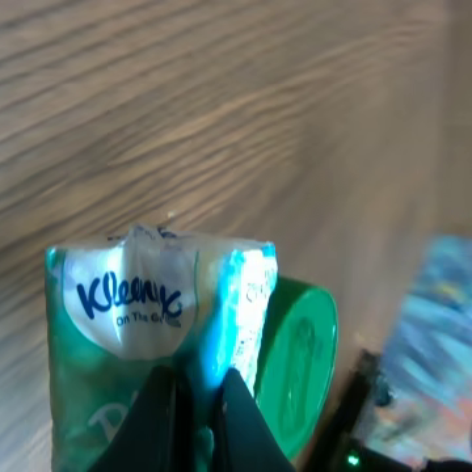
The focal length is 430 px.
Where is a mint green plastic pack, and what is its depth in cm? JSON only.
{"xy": [157, 293], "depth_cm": 8.9}
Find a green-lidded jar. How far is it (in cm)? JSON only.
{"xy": [298, 354], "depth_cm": 14.8}
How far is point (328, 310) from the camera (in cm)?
16.0
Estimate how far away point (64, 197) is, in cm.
16.3
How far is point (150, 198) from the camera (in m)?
0.199
